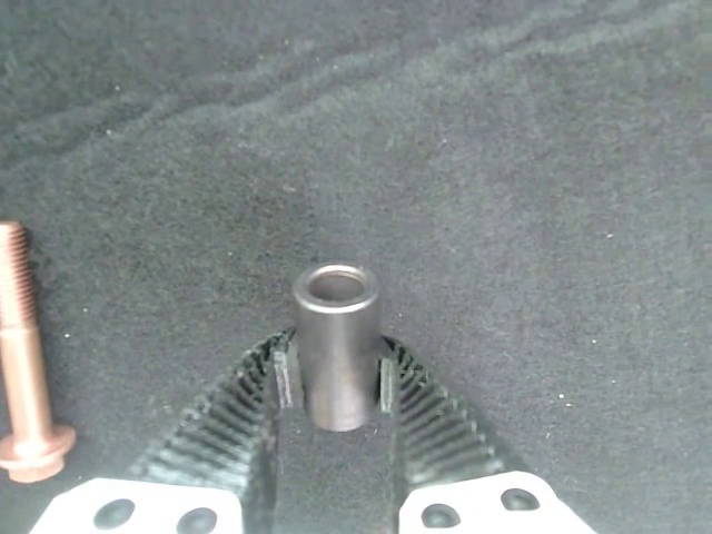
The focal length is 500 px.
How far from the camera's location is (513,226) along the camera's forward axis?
5.29 inches

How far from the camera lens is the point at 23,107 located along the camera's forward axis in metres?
0.13

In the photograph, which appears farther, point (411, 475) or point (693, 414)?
point (693, 414)

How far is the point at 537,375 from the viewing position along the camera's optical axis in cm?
14.9

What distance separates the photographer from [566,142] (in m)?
0.13

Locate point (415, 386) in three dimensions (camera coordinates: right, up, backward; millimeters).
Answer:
(13, -26, -104)

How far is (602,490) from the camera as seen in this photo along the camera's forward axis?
0.528 ft

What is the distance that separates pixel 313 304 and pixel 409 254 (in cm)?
4.3

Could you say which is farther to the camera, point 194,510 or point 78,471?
point 78,471

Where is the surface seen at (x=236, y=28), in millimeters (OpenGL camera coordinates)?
(-27, 55, -122)

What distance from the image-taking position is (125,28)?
123mm

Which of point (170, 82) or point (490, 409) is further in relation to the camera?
point (490, 409)

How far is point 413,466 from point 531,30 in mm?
99

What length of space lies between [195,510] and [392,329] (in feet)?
0.27

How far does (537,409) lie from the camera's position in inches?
6.02

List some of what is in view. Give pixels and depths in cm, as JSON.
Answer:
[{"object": "grey sleeve", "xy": [336, 335], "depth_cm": 10.5}]

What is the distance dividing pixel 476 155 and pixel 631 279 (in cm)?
5.5

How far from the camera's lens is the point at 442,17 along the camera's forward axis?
11.8 cm
